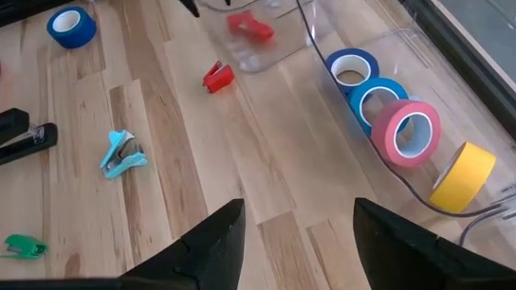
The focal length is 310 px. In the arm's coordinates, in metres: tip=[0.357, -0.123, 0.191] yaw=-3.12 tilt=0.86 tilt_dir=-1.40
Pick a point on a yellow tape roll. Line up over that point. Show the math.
Yellow tape roll: pixel (463, 177)
Spot straight below the gripper: (320, 278)
Offset right in the picture ≈ 0.118 m
Offset up in the picture ≈ 0.065 m
Picture right, in the arm's axes = (cos(yaw), sin(yaw)) = (cos(-3.12), sin(-3.12)) = (-1.000, -0.022)
Picture up, in the arm's axes = (-sin(yaw), cos(yaw)) = (0.022, -1.000)
Move = offset right × picture right + offset up × picture up = 0.118 × (-1.000, -0.022) + 0.065 × (0.022, -1.000) = (-0.117, -0.068) m
Target = tip + move = (0.357, -0.123) + (-0.117, -0.068) = (0.240, -0.191) m
Distance to move = √((-0.117)² + (-0.068)²) = 0.135 m
Already lined up (within 0.02 m)? 0.135 ≥ 0.02, so no
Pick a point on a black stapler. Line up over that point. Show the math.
Black stapler: pixel (4, 129)
Spot straight below the gripper: (320, 278)
Offset right in the picture ≈ -0.351 m
Offset up in the picture ≈ 0.158 m
Picture right, in the arm's axes = (cos(yaw), sin(yaw)) = (cos(-3.12), sin(-3.12)) = (-1.000, -0.022)
Picture up, in the arm's axes = (-sin(yaw), cos(yaw)) = (0.022, -1.000)
Move = offset right × picture right + offset up × picture up = -0.351 × (-1.000, -0.022) + 0.158 × (0.022, -1.000) = (0.354, -0.150) m
Target = tip + move = (0.357, -0.123) + (0.354, -0.150) = (0.711, -0.273) m
Distance to move = √(0.354² + (-0.150)²) = 0.384 m
Already lined up (within 0.02 m)? 0.384 ≥ 0.02, so no
